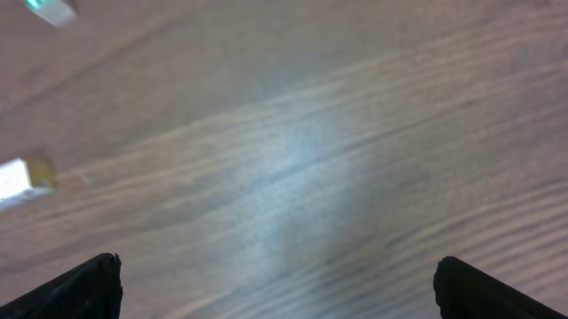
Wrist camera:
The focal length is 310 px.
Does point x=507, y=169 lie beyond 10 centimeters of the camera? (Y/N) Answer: Y.
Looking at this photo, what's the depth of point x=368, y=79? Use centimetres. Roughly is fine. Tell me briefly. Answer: It's 30 centimeters away.
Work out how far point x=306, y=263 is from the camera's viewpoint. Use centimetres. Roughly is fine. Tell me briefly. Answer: Roughly 28 centimeters.
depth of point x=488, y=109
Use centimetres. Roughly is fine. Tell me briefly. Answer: The depth is 29 centimeters.
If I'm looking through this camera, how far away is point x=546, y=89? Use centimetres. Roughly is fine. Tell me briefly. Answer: Point x=546, y=89 sits about 28 centimeters away.
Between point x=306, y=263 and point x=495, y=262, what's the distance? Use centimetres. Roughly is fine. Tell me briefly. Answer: About 17 centimeters, straight-line.
